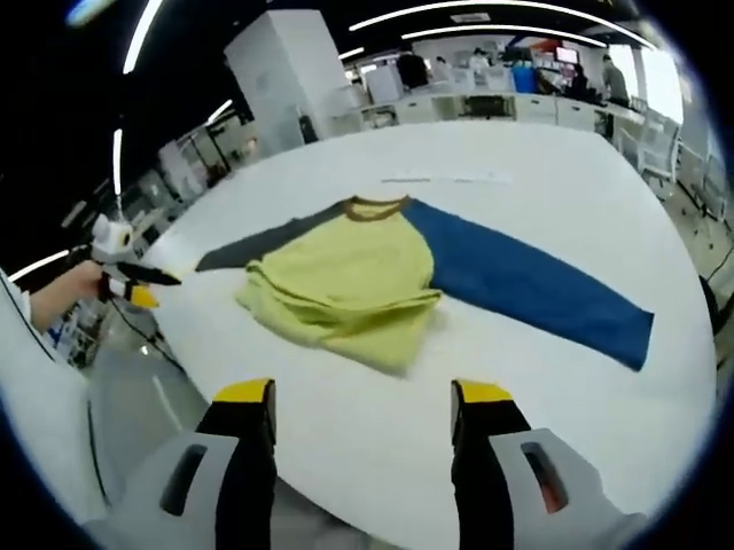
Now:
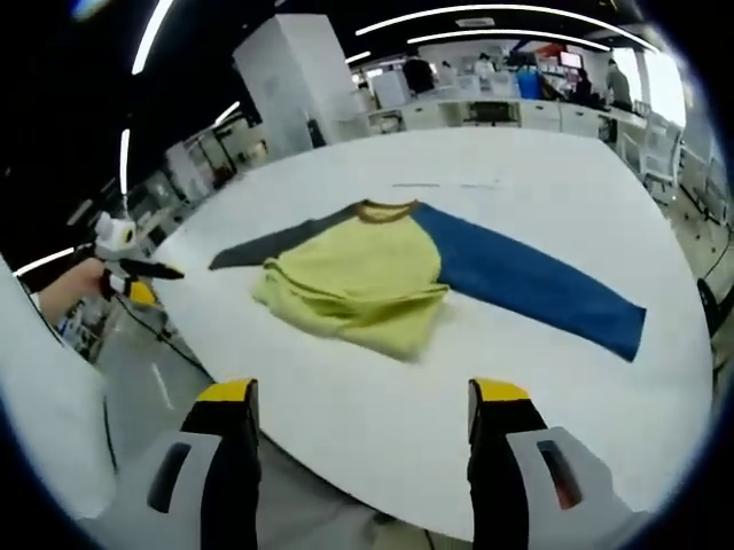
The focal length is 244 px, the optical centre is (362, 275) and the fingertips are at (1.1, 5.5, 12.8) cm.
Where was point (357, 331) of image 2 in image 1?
[341, 341]
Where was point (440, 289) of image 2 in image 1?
[432, 295]
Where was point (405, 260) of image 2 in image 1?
[395, 262]
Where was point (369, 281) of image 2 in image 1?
[356, 286]
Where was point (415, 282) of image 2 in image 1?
[405, 287]
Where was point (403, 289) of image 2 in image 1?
[391, 295]
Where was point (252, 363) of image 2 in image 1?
[237, 372]
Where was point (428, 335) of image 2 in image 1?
[418, 346]
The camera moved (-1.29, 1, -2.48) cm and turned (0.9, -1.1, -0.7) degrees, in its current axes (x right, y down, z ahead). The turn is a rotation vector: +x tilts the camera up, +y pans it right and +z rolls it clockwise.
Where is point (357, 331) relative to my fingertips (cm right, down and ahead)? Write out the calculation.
In image 1: (341, 341)
Lens distortion: small
With the camera's turn undone = (341, 341) rotated by (-0.9, 1.1, 0.7) degrees = (345, 345)
Disparity in y = 345 - 331 = 14 px
Pixels from centre = 345 - 275 = 70 px
Depth = (focal length · move down - pixels from centre · move ahead) / disparity = (244 · 1 - 70 · (-2.48)) / 14 = (244 - (-173.6)) / 14 = 417.6 / 14 = 29.8 cm
Right of the camera ≈ -0.7 cm
Down from the camera ≈ 7.0 cm
From the fingertips = (right, down, depth) - fingertips = (-0.7, 7.0, 29.8) - (1.1, 5.5, 12.8) = (-1.8, 1.5, 17.0) cm
Between the fingers? no
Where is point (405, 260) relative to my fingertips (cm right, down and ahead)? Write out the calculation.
In image 1: (395, 262)
Lens distortion: small
With the camera's turn undone = (395, 262) rotated by (-0.9, 1.1, 0.7) degrees = (400, 266)
Disparity in y = 266 - 260 = 6 px, too small to triangulate
Estimated depth ≈ 35.9 cm
Right of the camera = (x - centre x) · depth / focal length = (405 - 362) · 35.9 / 244 = 6.3 cm
Down from the camera = (y - centre y) · depth / focal length = (260 - 275) · 35.9 / 244 = -2.2 cm
From the fingertips = (right, down, depth) - fingertips = (6.3, -2.2, 35.9) - (1.1, 5.5, 12.8) = (5.2, -7.7, 23.1) cm
Between the fingers? no
